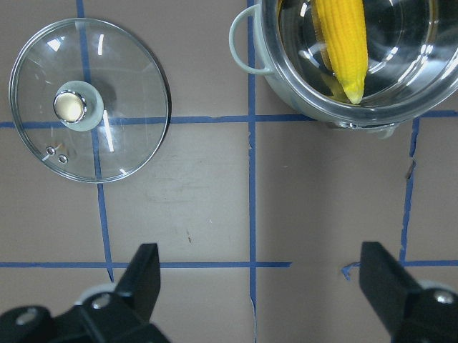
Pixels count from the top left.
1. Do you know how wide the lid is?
about 23.9 centimetres
